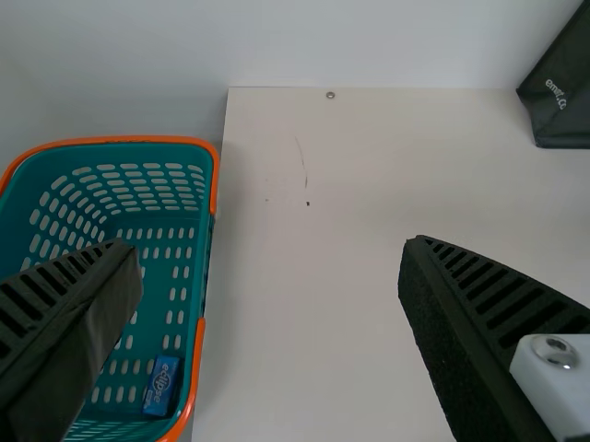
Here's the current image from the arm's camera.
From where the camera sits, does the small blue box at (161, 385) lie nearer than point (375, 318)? no
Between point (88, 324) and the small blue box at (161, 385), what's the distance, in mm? Roughly 489 mm.
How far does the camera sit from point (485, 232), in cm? Depth: 48.0 cm.
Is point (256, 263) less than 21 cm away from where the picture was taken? no
